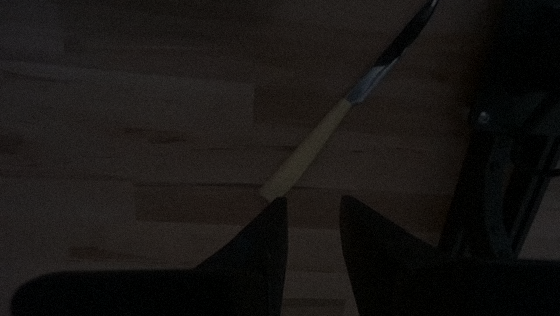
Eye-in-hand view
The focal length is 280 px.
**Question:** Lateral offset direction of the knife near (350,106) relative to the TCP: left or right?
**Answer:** right

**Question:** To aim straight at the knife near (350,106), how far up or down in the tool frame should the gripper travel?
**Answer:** up by 0.5 inches

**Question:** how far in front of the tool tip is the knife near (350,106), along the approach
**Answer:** 5.8 inches

